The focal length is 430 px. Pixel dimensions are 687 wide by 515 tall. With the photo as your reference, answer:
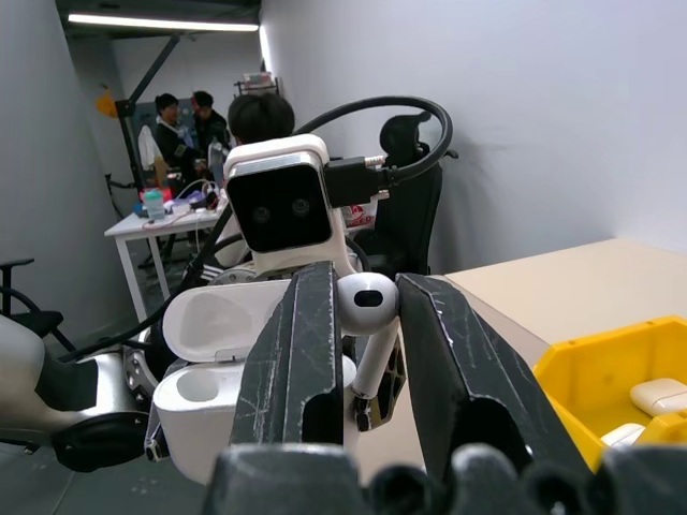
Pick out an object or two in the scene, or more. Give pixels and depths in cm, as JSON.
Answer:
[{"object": "earbud", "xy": [367, 304], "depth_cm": 10.0}]

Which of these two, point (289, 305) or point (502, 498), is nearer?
point (502, 498)

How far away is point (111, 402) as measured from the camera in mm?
276

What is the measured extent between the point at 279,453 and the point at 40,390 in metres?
0.275

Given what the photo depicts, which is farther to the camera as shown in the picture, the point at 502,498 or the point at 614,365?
the point at 614,365

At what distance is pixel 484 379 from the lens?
0.205 feet

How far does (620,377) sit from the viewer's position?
0.381 metres

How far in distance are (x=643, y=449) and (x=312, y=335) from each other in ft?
0.146

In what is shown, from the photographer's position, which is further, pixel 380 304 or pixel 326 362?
pixel 380 304

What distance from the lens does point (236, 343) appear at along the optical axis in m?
0.169

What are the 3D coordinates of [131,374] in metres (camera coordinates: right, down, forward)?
(-0.140, 0.082, 0.283)

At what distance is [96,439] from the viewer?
268mm

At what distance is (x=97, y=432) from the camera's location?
26.7 cm

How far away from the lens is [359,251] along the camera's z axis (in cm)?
23.9

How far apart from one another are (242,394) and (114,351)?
283 mm

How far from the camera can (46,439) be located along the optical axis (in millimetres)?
260

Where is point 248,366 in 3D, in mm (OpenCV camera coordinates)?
(-14, 17, 64)
